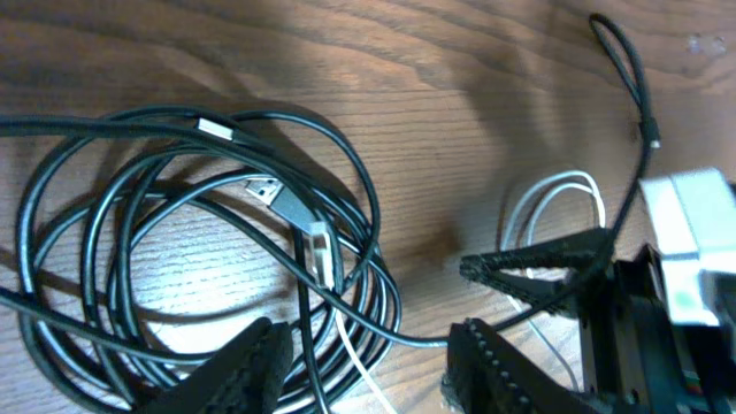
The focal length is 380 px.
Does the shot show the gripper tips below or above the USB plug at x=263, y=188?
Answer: below
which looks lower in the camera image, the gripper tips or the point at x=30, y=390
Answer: the point at x=30, y=390
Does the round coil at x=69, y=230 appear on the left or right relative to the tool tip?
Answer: left
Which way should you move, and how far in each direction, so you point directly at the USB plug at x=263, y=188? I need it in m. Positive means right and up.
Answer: (-0.045, 0.008)
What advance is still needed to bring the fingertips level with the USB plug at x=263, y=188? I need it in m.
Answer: 0.078
